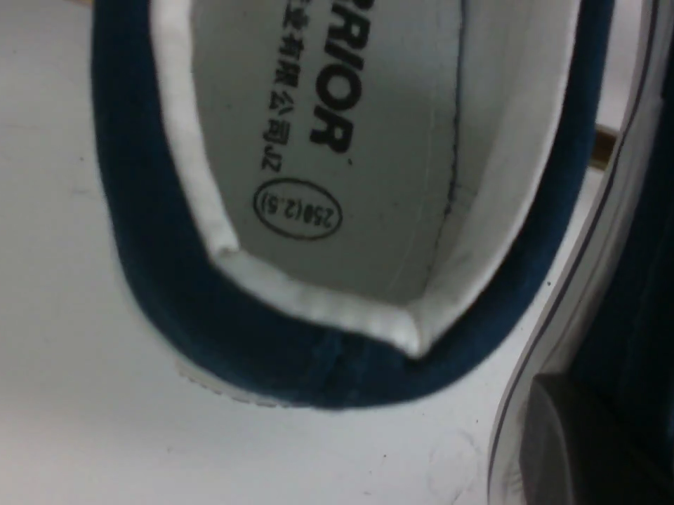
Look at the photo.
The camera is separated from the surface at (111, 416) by 195 millimeters.
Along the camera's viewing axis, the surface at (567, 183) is 78 millimeters out.
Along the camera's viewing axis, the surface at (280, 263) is 114 millimeters out.
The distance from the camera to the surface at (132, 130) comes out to 66 millimeters.
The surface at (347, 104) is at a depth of 119 millimeters.
